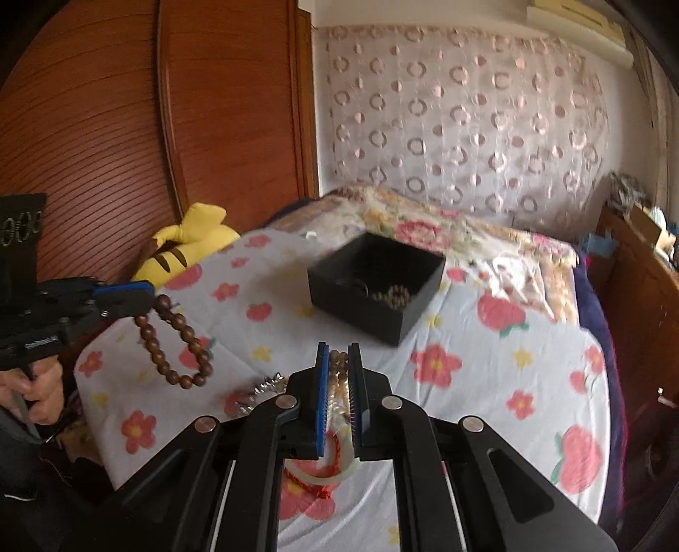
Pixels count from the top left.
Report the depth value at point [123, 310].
I'd estimate 13 centimetres.
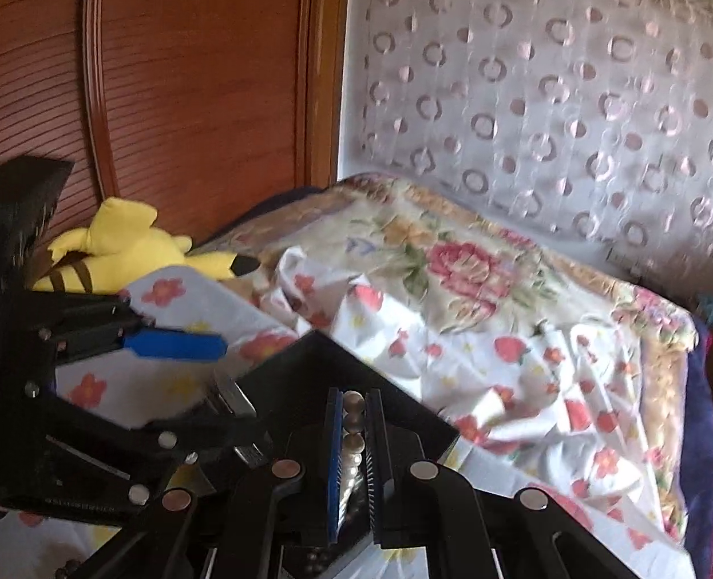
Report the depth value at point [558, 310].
I'd estimate 81 centimetres.
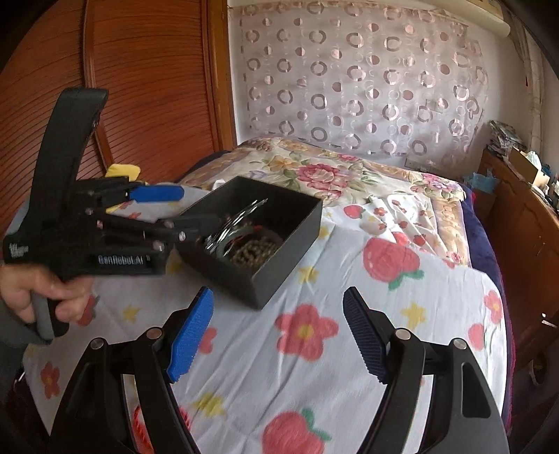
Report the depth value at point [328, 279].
I'd estimate 22 centimetres.
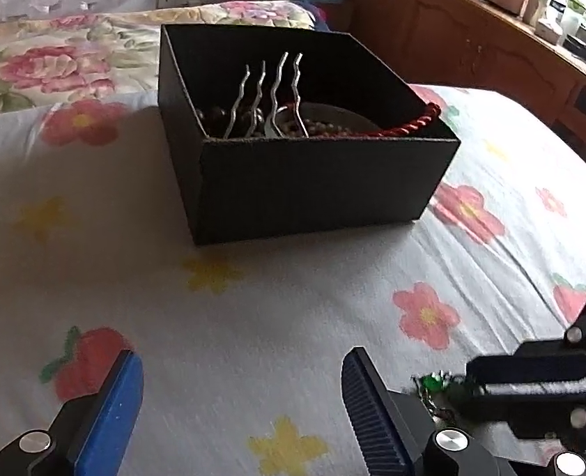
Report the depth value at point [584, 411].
I'd estimate 12 centimetres.
